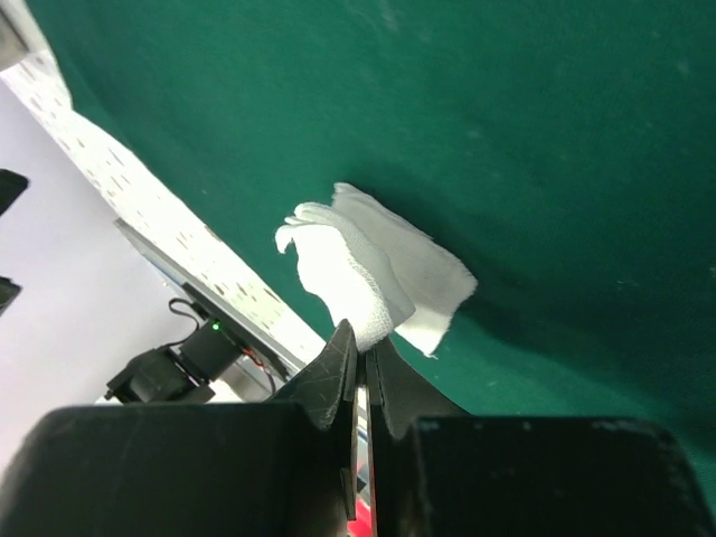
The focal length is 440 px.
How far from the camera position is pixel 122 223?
0.677 meters

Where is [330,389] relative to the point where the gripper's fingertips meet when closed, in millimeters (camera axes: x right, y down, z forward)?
(-6, 4, -64)

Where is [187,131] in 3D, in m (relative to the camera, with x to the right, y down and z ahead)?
(-0.079, -0.063, 0.193)

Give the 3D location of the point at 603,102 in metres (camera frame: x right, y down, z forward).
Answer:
(0.035, -0.026, 0.065)

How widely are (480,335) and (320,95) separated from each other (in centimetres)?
8.5

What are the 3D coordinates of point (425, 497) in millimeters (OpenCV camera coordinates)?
(4, 15, 30)

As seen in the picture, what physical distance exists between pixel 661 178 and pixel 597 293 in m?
0.032

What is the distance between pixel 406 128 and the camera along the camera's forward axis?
0.097 m

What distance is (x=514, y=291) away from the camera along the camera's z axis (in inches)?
4.42

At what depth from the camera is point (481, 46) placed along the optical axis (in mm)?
72

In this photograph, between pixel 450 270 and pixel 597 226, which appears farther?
pixel 450 270

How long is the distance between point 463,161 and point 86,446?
3.23 inches

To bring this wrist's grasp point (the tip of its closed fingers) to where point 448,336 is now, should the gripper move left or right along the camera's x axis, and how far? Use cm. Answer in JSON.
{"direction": "right", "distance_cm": 3.0}

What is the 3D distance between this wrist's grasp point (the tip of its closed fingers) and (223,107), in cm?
9.1

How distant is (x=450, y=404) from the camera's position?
0.257 feet

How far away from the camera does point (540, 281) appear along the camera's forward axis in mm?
102

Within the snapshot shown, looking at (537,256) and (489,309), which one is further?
(489,309)

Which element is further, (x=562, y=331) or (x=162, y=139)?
(x=162, y=139)

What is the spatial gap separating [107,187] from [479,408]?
499 millimetres

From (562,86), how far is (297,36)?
63 mm

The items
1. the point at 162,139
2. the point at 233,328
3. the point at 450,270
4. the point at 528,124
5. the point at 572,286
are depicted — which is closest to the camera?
the point at 528,124

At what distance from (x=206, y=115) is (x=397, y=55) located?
0.353ft

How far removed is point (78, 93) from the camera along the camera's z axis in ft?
0.870

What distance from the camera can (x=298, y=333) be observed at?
0.344 metres

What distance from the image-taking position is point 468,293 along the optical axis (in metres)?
0.127

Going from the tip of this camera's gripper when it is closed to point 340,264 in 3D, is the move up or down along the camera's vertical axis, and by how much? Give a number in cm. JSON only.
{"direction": "up", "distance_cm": 2.1}

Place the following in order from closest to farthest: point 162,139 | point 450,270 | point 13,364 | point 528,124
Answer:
point 528,124
point 450,270
point 162,139
point 13,364
